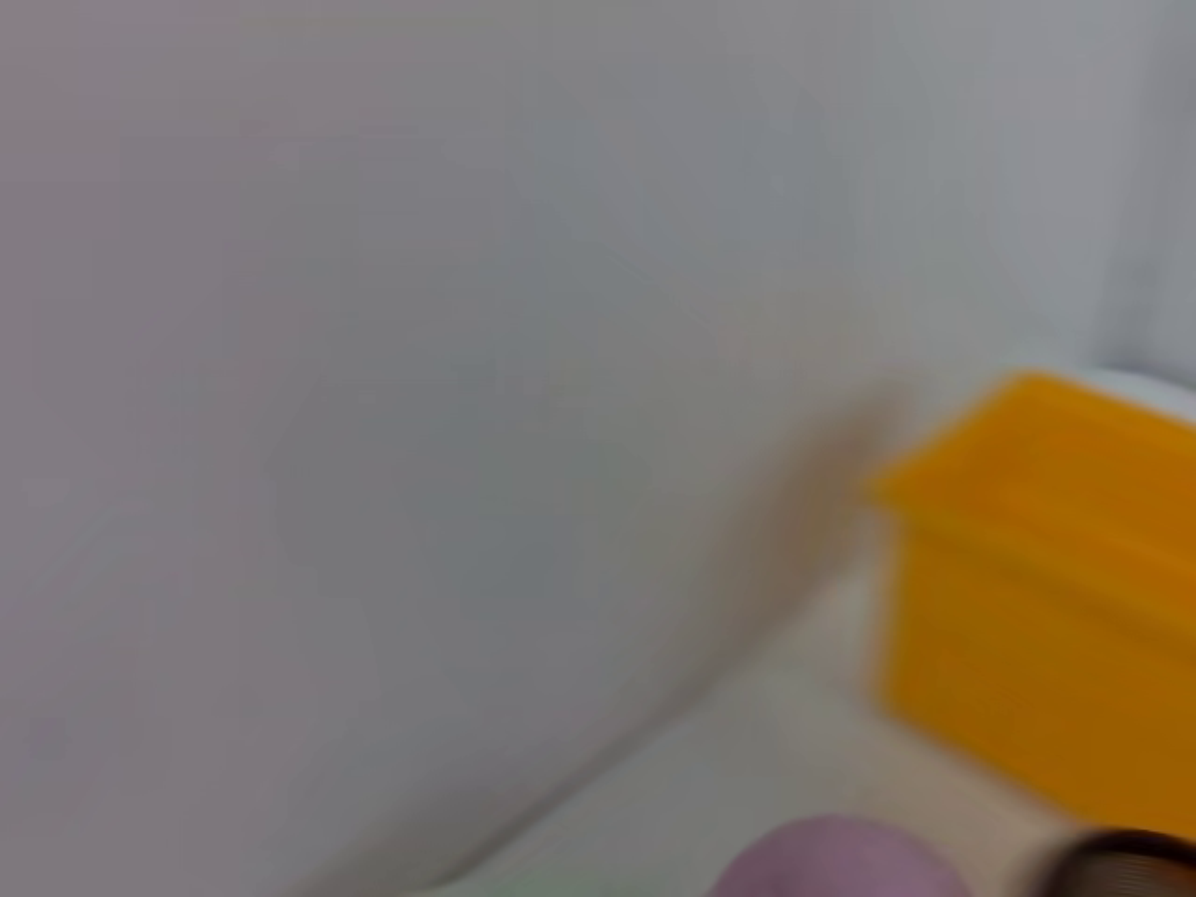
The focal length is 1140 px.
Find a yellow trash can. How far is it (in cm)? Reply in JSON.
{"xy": [1043, 634], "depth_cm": 43.5}
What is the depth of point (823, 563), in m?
0.559
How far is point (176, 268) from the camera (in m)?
0.258
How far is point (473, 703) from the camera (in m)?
0.404
